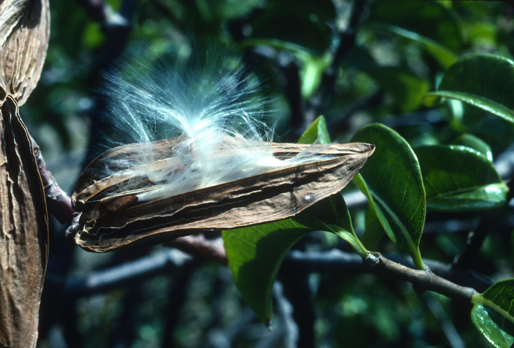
Input: How long is the flat brown seed at (120, 203), as best you can tell in centimeters?
Output: 1.1
Input: How much is the width of the brown pod husk at (207, 200) in centimeters?
Output: 3.2
Input: Measure longest side of the brown pod husk at (207, 200). Use centimeters.
Output: 9.9
Input: how long the silky fiber plume at (193, 129) in real life
Use centimeters.
Output: 8.8
